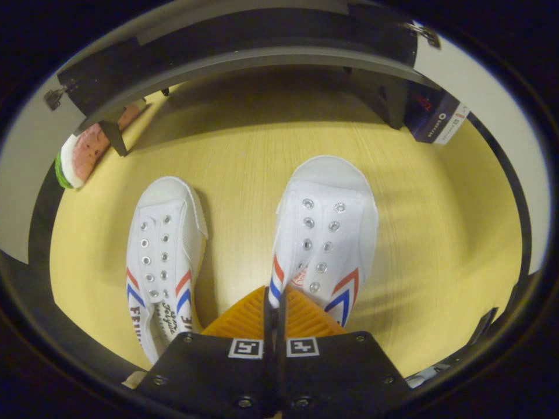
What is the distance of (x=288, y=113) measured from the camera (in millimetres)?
241

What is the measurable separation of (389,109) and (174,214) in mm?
310

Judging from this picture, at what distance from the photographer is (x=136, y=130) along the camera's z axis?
0.27 m

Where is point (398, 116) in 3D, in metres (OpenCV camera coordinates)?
(0.179, -0.158, 0.205)

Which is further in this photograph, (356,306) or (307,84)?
(307,84)

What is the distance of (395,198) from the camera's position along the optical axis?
0.580 ft

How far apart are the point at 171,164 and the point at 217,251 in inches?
5.80

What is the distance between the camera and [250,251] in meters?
0.16

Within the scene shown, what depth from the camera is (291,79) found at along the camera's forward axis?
30.1 cm

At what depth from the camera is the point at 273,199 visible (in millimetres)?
183

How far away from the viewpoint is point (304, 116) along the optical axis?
23.7 cm

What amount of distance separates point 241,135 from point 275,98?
4.62 inches

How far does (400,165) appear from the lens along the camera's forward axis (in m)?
0.20

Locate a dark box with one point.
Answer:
[432,113]

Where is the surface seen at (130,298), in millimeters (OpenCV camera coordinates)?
(-129, 87, 105)

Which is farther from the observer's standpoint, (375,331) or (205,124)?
(205,124)

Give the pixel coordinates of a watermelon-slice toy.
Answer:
(80, 154)

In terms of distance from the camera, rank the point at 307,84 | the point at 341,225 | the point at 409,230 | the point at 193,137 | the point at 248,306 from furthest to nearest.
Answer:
the point at 307,84, the point at 193,137, the point at 409,230, the point at 341,225, the point at 248,306

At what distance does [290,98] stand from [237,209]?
0.23m
